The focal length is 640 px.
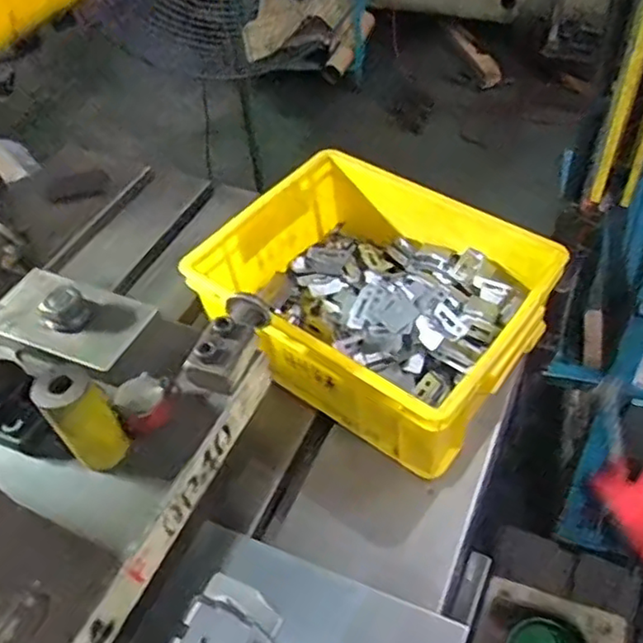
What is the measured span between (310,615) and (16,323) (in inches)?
15.01

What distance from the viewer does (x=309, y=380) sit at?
0.70 m

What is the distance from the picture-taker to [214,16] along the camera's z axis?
1779 mm

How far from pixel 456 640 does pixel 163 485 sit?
0.28 meters

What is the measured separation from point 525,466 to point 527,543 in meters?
0.17

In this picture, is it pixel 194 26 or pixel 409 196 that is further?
pixel 194 26

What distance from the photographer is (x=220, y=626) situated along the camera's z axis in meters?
0.50

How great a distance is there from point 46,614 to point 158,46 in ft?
5.96

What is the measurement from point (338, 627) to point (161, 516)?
18.7 cm

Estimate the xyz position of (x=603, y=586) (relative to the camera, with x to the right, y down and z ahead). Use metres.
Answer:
(0.646, 0.606, 1.439)

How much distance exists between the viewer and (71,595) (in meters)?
0.49

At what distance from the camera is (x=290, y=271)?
795 millimetres

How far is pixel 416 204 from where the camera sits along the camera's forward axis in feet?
2.51

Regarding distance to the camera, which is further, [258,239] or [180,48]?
[180,48]

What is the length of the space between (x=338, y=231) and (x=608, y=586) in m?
1.14

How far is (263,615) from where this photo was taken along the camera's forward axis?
52.0 cm

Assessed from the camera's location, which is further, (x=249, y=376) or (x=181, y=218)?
(x=181, y=218)

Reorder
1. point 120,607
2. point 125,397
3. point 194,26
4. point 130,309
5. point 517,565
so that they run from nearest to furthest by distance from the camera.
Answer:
point 120,607, point 125,397, point 130,309, point 517,565, point 194,26

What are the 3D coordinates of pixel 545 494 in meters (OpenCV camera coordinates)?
(0.537, 0.413, 1.513)

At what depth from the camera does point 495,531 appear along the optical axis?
4.963ft

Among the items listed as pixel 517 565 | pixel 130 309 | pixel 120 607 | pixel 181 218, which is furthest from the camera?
pixel 517 565

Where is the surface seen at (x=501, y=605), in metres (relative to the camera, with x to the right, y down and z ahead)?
(0.193, 0.303, 0.683)

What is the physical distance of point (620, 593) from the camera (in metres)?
1.44
